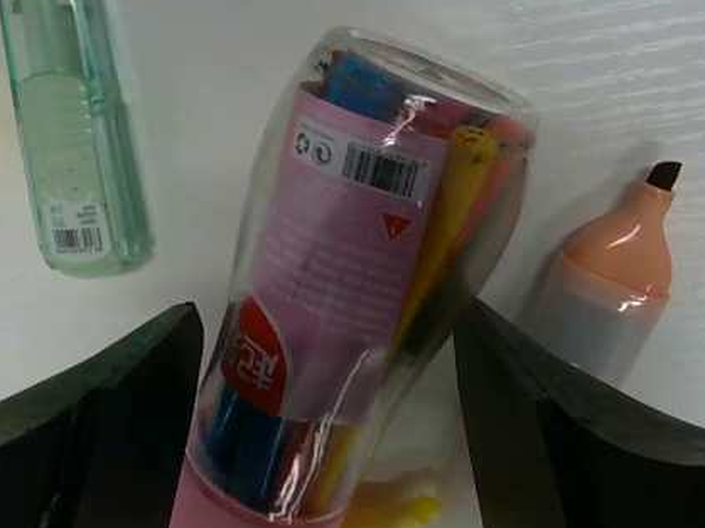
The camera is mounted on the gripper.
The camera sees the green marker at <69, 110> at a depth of 15.7 cm.
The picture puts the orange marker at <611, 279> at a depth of 13.7 cm.
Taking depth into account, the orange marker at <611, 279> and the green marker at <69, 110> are 12.9 cm apart.
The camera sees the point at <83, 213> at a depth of 16.3 cm.
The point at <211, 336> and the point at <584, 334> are 9.3 cm apart.
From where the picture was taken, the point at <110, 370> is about 10.5 cm away.
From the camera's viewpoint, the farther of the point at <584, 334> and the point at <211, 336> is the point at <211, 336>.
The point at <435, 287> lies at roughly 12.0 cm from the camera.
